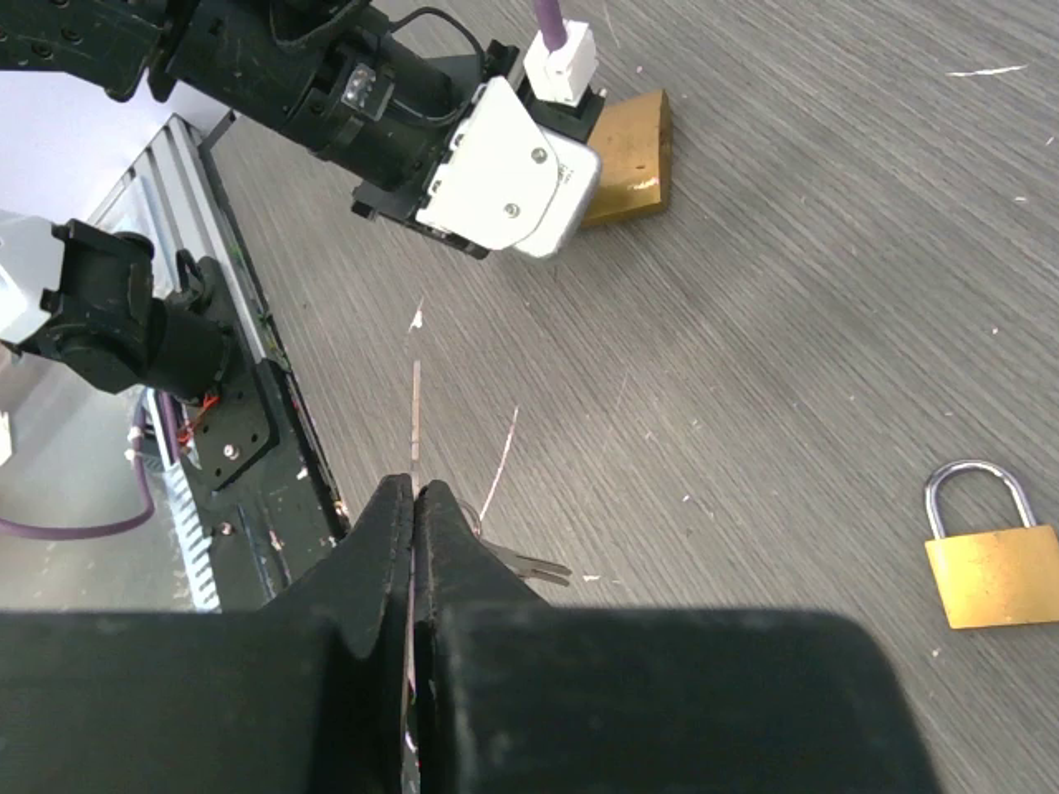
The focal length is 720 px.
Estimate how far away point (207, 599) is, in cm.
48.5
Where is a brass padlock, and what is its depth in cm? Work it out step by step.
Pixel: (1003, 574)
Endpoints: (964, 460), (1019, 625)
Size in pixels = sqrt((1019 - 964)^2 + (625 - 460)^2) = 174 px
Real size: about 5.8 cm
Distance = focal length * real size / size in pixels = 720 * 5.8 / 174 = 24.0 cm
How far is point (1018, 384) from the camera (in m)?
0.259
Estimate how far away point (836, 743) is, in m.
0.030
